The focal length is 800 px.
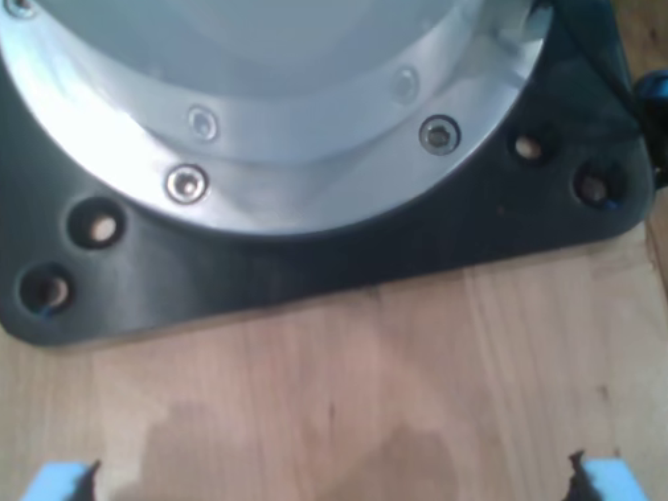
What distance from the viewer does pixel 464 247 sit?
17.7cm

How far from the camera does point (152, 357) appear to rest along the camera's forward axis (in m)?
0.179

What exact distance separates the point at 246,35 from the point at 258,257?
0.264 ft

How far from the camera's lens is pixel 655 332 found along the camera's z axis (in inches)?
6.99

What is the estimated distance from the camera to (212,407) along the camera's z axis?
0.579 feet

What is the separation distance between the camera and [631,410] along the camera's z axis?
0.573 feet

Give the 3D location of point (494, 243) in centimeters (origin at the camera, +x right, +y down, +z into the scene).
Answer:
(3.5, -0.1, 17.7)

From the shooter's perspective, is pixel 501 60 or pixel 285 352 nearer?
pixel 501 60

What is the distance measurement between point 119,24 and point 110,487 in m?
0.114

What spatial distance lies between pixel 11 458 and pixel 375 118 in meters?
0.112

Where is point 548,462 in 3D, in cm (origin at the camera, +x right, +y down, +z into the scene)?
(4.6, 4.6, 17.3)

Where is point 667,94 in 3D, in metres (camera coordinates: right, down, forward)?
(0.074, -0.034, 0.179)

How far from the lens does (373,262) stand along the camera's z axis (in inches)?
6.87

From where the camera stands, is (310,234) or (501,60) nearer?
(501,60)

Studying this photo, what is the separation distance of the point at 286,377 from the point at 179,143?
5.8 cm

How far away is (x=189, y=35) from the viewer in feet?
0.299

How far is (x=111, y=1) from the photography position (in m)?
0.087

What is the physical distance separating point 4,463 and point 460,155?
0.117 metres

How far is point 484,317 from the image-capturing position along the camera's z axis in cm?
17.8

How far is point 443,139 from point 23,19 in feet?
0.300
